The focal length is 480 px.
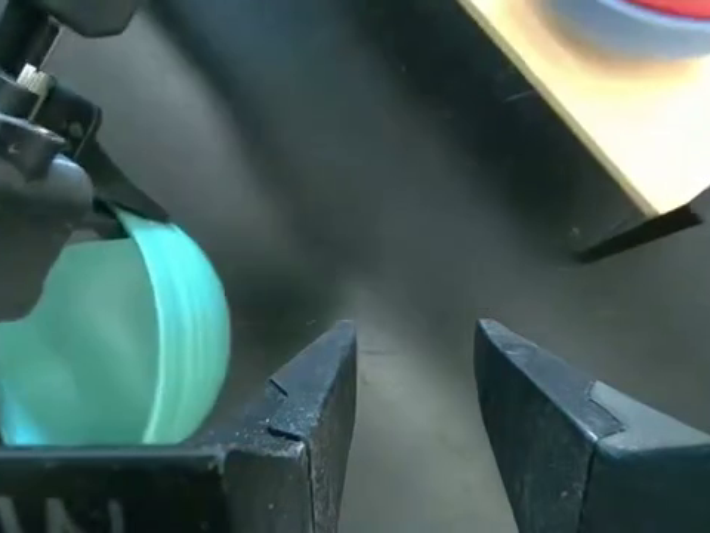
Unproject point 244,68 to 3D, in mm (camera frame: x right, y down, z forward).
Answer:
(-97, -175, 431)

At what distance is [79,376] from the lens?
0.894ft

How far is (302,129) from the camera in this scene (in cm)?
41.6

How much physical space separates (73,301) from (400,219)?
0.235m

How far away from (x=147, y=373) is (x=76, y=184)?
0.151 m

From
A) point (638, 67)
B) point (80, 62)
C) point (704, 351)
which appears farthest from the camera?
point (80, 62)

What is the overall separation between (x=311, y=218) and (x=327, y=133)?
7.4 cm

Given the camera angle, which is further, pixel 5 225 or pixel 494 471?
pixel 494 471

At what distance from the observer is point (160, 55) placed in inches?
17.61

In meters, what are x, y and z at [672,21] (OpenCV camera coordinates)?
(0.113, -0.087, 0.164)

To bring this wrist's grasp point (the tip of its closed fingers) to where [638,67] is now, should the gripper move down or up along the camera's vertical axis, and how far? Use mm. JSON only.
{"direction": "up", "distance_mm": 119}

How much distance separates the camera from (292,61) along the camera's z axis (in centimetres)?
42.3

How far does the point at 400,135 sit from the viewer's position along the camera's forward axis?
0.401m

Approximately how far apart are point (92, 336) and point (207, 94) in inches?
9.93

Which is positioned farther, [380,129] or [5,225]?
[380,129]

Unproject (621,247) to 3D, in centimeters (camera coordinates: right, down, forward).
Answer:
(15.8, -1.1, 27.5)

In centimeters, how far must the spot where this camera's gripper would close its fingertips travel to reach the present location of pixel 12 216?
10.8

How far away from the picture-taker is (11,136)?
0.375 ft

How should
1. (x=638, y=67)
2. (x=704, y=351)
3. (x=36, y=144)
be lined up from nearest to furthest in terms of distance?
(x=36, y=144) < (x=638, y=67) < (x=704, y=351)

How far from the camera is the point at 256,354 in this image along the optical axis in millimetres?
407

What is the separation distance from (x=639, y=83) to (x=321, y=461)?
25.1 cm

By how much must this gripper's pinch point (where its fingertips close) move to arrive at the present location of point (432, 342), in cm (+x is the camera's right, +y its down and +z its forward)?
(4.6, 4.2, 27.4)

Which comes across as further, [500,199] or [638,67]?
[500,199]

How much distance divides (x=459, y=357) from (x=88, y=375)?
253mm

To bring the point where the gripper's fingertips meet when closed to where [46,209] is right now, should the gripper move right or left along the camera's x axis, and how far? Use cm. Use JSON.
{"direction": "left", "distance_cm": 9.9}

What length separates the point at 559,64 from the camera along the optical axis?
9.45 inches

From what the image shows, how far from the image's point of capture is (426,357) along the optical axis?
1.254 feet
